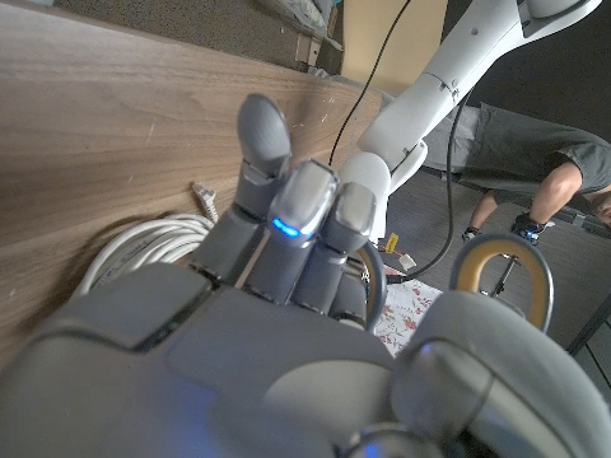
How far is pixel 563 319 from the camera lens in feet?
5.82

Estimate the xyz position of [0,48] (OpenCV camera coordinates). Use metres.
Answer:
(-0.136, -0.074, 0.143)

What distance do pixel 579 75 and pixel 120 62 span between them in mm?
2041

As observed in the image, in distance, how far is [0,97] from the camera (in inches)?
5.81

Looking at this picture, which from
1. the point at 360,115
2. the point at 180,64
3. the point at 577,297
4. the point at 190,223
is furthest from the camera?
the point at 577,297

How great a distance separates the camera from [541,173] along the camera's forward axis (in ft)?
4.32

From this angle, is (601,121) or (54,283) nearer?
(54,283)

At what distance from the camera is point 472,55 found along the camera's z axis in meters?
0.39

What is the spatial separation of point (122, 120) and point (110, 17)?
1.06 metres

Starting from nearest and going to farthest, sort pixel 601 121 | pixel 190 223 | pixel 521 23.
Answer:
pixel 190 223
pixel 521 23
pixel 601 121

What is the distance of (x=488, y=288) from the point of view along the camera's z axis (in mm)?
1936

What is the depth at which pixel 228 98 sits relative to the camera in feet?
0.91

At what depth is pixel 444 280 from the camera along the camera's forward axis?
198.9cm

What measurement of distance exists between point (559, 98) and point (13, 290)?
2.09 metres

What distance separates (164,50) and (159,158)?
0.228 ft

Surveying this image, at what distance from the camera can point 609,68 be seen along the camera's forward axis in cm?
131.4

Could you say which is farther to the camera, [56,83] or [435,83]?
[435,83]

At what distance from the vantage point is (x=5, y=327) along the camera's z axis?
17.9cm

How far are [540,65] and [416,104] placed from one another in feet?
5.40

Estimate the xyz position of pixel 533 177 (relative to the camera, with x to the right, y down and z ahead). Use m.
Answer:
(1.167, -0.243, 1.352)

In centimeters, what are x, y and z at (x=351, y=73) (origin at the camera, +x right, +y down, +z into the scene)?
(30.6, -92.0, 182.3)

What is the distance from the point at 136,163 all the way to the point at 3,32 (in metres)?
0.09

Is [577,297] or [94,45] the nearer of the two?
[94,45]
